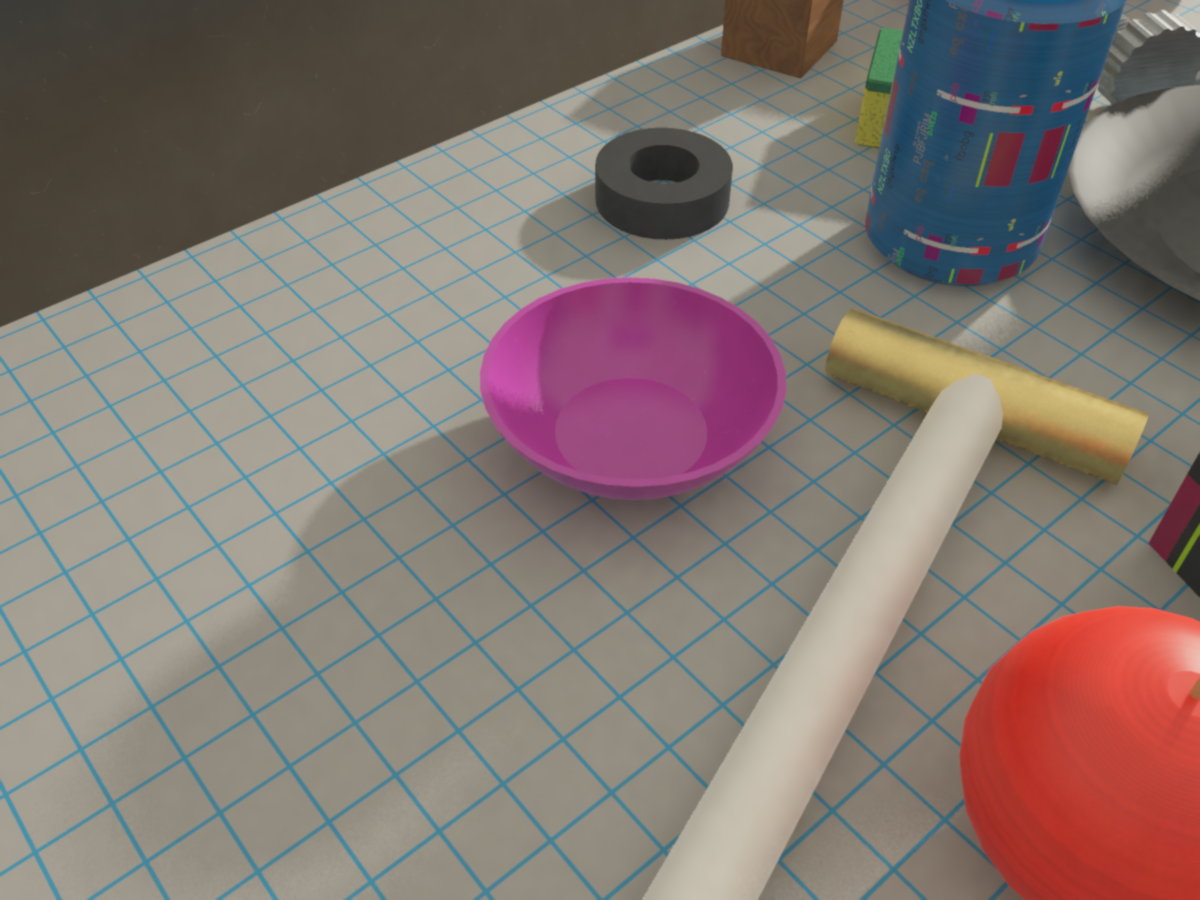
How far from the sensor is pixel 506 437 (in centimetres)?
37.2

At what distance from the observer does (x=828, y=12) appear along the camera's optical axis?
596 mm

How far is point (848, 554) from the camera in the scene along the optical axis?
0.355 m

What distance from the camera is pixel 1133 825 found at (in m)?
0.246

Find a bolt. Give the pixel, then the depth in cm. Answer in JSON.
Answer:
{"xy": [1150, 56], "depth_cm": 54.8}

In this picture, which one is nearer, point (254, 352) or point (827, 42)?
point (254, 352)

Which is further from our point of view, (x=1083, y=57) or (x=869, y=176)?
(x=869, y=176)

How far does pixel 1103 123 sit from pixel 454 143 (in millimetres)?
308

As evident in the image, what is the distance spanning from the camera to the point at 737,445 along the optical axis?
0.393 metres

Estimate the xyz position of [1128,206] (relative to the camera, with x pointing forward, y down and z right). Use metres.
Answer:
(0.504, -0.108, 0.235)

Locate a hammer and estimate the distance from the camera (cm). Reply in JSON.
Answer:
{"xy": [878, 581], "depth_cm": 34.1}

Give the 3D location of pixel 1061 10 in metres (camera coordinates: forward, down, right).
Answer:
(0.389, -0.151, 0.159)

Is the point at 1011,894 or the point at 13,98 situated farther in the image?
the point at 13,98

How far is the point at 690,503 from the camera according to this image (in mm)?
396

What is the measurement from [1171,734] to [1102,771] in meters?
0.017

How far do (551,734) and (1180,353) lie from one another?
0.298 metres

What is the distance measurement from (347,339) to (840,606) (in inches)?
9.04

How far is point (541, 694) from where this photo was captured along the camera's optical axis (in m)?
0.343

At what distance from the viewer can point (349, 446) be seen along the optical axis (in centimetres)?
41.5
